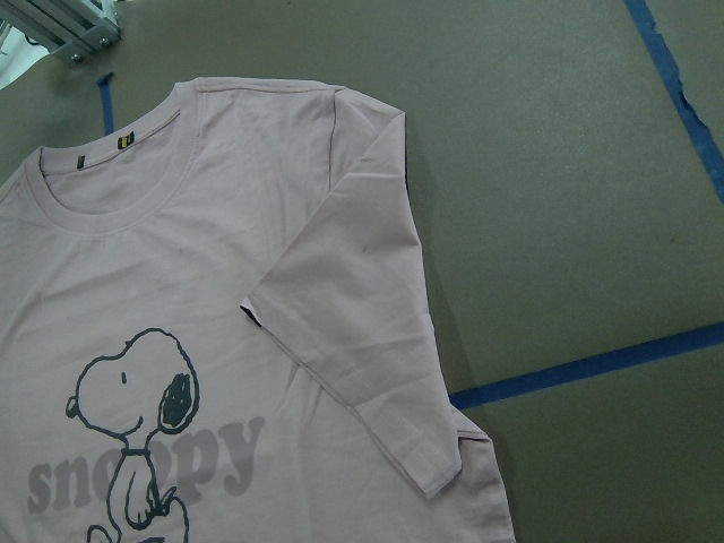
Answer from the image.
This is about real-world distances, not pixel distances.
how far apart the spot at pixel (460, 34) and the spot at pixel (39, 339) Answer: 40.1cm
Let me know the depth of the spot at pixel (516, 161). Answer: 31.7cm
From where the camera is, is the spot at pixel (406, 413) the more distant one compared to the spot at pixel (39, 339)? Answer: no
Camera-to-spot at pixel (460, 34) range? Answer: 35.1cm
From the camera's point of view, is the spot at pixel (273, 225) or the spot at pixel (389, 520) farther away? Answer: the spot at pixel (273, 225)
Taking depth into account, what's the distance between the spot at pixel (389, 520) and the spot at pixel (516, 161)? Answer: 22.3cm
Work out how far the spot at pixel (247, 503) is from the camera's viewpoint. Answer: 32.8cm
